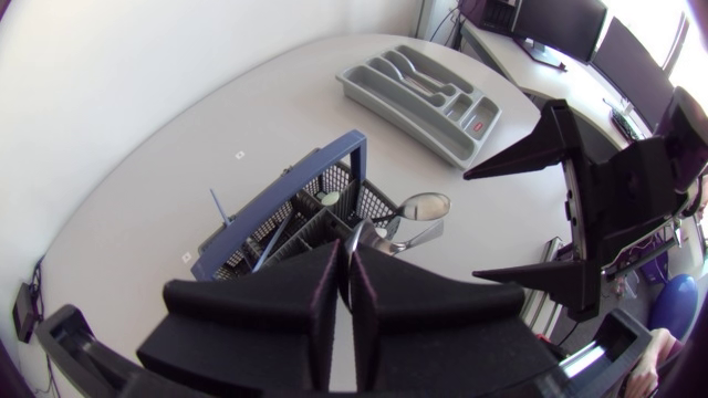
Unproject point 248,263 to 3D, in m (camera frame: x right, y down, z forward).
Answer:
(-0.127, 0.112, 0.306)

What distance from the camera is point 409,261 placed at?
1.263 ft

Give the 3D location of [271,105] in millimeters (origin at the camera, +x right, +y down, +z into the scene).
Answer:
(-174, -181, 572)

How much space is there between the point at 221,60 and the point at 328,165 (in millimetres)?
576

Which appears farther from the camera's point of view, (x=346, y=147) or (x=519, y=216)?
(x=519, y=216)

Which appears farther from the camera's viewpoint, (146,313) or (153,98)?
(153,98)

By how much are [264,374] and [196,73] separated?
0.71 meters

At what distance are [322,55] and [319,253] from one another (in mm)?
737

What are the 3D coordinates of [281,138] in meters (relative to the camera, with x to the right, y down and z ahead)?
(-0.131, -0.088, 0.515)

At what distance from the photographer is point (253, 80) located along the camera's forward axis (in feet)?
2.07

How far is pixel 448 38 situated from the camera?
1.25 m

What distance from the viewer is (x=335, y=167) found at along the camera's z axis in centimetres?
35.4

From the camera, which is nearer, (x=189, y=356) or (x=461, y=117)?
(x=189, y=356)

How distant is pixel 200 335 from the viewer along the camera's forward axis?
0.109 ft

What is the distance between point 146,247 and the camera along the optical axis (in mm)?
369

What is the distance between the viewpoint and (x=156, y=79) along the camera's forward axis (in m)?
0.45

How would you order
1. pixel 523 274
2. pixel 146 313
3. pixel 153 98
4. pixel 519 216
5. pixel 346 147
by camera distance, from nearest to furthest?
pixel 523 274, pixel 346 147, pixel 146 313, pixel 519 216, pixel 153 98

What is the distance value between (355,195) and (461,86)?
1.595 feet

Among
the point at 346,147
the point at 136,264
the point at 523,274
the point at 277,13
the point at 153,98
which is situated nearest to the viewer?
the point at 523,274

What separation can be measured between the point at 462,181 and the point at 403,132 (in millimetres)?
168

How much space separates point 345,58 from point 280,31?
0.728ft

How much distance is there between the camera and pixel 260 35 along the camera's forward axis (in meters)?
0.62

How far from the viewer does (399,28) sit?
1103mm
